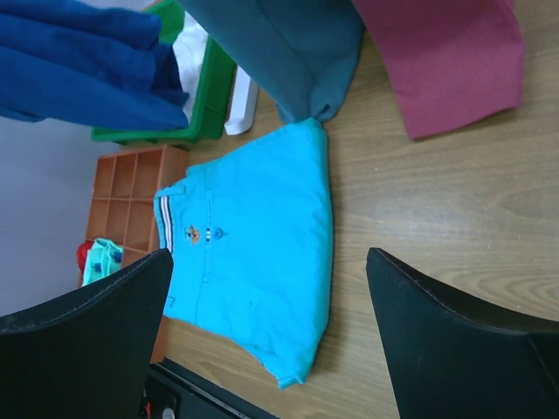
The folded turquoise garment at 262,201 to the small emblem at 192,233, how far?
0.139 metres
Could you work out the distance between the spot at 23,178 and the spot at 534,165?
0.822 metres
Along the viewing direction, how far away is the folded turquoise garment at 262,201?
0.423 metres
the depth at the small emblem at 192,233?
0.501 metres
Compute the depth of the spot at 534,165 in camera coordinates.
0.276 metres
